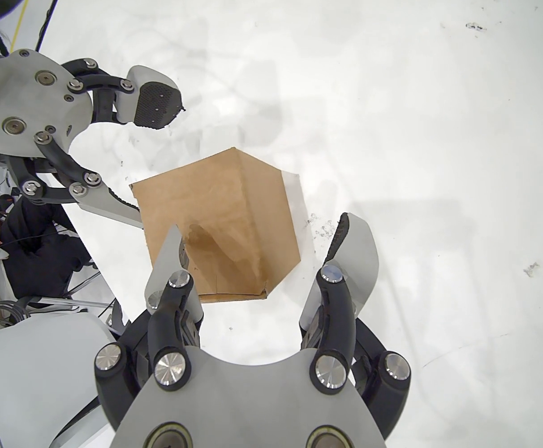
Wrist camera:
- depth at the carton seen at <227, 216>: 11.9 centimeters
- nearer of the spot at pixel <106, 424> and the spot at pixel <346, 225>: the spot at pixel <346, 225>
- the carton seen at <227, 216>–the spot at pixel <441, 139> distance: 14.9 centimeters
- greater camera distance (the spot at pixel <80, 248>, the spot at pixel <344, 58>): the spot at pixel <80, 248>
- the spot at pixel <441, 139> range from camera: 13.8 centimeters
